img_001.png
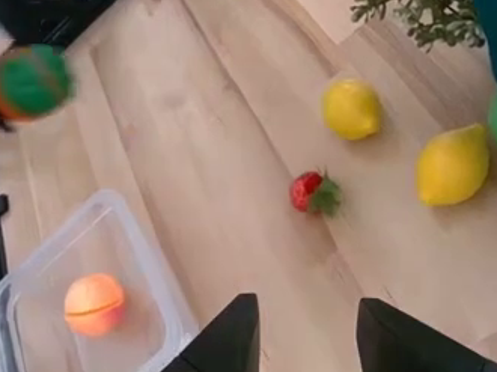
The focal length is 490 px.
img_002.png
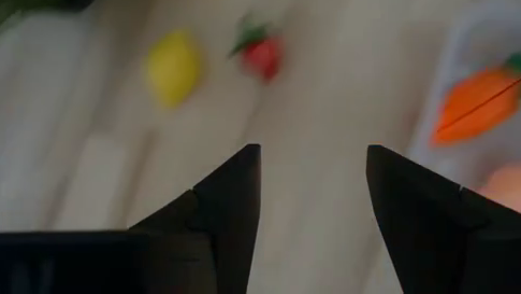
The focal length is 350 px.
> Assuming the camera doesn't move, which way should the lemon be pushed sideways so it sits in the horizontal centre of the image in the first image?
left
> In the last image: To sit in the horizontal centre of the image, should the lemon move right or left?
right
